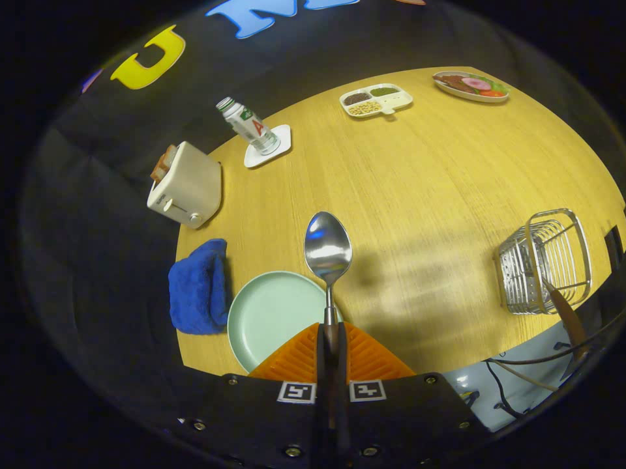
- point-to-point distance the spoon near (x=328, y=251)–the point at (x=251, y=198): 13.8 inches
- point-to-point distance the point at (x=258, y=241)–the point at (x=259, y=186): 6.1 inches
- point-to-point distance the point at (x=490, y=125)–the point at (x=368, y=191): 12.4 inches
- point-to-point distance the point at (x=260, y=188)–the point at (x=391, y=236): 12.2 inches
